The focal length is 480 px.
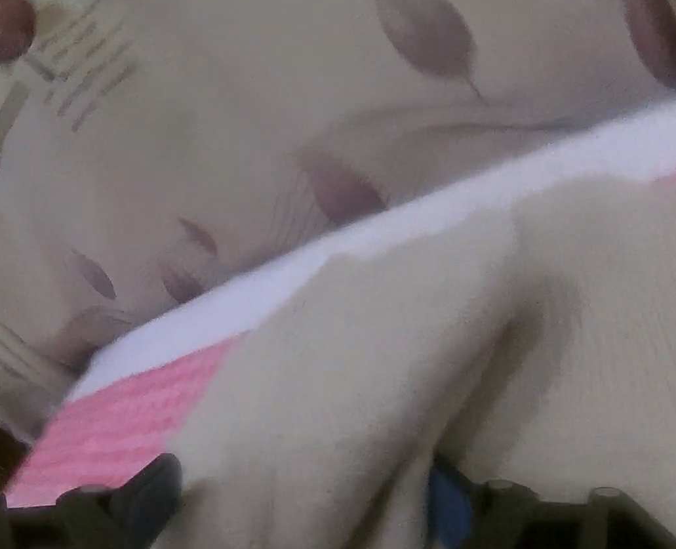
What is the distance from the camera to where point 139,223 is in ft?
1.651

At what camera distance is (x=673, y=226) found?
0.150 meters

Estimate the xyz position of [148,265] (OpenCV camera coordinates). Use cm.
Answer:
(-22.0, -1.4, 54.8)

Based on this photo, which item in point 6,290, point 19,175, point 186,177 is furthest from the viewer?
point 6,290

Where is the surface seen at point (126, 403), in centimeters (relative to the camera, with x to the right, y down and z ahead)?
(-21.5, 12.7, 45.5)

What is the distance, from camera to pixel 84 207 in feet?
1.666

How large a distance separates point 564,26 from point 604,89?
49mm

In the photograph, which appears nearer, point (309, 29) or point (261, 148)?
point (309, 29)

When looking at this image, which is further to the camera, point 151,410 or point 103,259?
point 103,259

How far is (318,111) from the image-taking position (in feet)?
1.185

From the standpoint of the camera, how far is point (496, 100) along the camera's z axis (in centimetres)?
31.2

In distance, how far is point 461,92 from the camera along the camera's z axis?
31.8 cm

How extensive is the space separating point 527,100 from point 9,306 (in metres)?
0.706

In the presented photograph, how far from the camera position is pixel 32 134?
17.78 inches

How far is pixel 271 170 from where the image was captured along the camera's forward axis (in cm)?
40.4

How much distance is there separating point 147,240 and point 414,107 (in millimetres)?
328

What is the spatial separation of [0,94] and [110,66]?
203 millimetres

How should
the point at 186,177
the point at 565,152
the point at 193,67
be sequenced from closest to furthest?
the point at 565,152 → the point at 193,67 → the point at 186,177

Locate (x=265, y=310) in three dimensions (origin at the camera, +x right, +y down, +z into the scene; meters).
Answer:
(-0.058, 0.029, 0.393)

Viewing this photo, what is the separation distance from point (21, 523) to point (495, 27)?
13.17 inches

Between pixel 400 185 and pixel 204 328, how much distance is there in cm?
22.6

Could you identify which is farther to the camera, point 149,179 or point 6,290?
point 6,290

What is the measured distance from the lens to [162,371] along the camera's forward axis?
0.453 m
